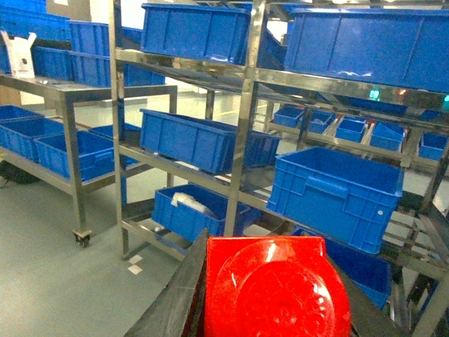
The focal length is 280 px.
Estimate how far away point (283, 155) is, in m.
0.834
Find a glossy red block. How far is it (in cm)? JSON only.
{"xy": [273, 286], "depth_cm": 6.5}
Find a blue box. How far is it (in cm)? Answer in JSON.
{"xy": [344, 194], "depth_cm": 70.3}
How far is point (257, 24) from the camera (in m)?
0.807
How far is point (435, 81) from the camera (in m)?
0.661
